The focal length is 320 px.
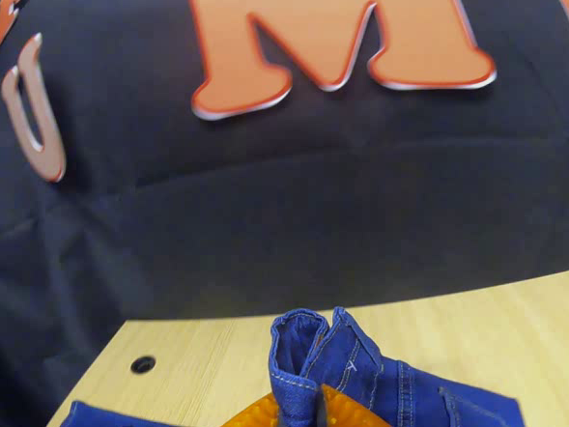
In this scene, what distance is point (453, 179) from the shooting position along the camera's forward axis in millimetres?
356

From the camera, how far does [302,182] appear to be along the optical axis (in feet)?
1.249

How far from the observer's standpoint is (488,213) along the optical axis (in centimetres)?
36.2

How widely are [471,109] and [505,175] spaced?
11.2 centimetres

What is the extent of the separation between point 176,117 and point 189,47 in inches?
4.01

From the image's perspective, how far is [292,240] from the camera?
0.410 meters

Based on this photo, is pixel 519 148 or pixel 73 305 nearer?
pixel 519 148

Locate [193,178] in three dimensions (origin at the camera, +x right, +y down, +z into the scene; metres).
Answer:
(-0.116, -0.053, 0.383)

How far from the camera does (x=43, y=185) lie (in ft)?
1.268

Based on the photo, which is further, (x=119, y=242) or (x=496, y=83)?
(x=119, y=242)

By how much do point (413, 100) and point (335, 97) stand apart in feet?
0.307

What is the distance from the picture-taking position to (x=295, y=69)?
31.7cm

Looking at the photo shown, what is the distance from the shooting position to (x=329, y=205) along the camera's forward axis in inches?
15.34

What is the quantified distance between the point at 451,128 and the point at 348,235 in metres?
0.211

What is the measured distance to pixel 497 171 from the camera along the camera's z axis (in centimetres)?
34.1

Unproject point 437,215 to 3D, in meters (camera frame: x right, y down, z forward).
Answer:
(0.202, -0.002, 0.376)
